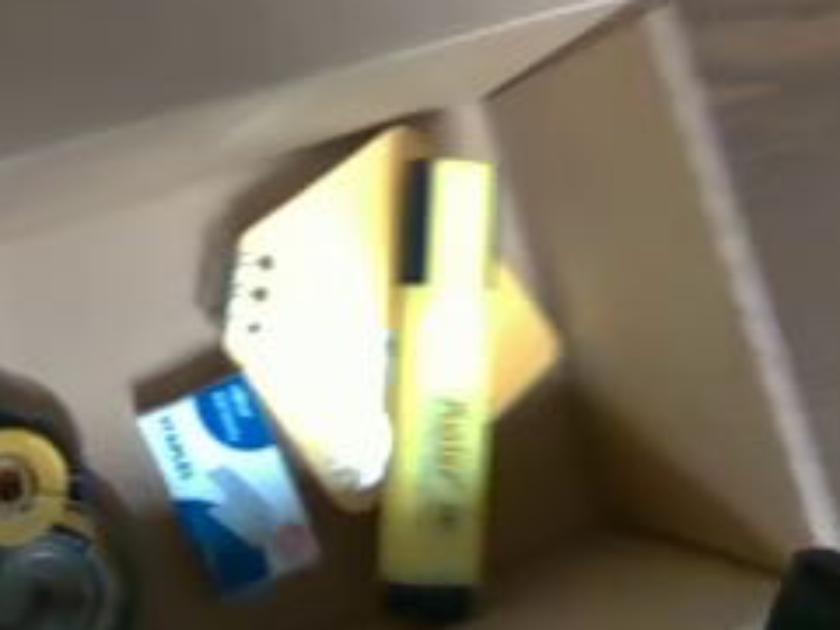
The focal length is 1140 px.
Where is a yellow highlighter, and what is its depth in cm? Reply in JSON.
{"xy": [442, 341], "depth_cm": 29.3}
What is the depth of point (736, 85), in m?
0.357
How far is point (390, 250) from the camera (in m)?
0.305
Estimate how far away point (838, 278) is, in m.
0.357
